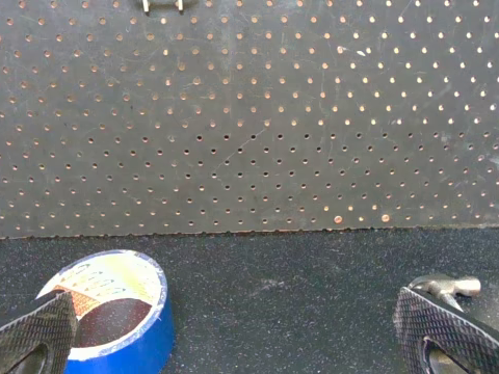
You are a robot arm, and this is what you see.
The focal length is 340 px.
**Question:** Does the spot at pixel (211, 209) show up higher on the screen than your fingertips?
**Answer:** Yes.

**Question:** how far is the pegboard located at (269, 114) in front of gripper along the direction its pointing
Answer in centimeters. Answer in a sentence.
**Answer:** In the pointing direction, the distance still to close between the jaws and the pegboard located at (269, 114) is 24.1 centimeters.

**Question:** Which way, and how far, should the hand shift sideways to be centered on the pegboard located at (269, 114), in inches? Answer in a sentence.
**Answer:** The off-center distance of the pegboard located at (269, 114) from the gripper centerline is 1.1 inches right.

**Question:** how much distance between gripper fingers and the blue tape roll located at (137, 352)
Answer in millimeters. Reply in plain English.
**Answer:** Straight-line range from the fingertips to the blue tape roll located at (137, 352): 146 millimeters.

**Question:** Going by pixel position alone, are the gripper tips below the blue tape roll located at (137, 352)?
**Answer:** No.

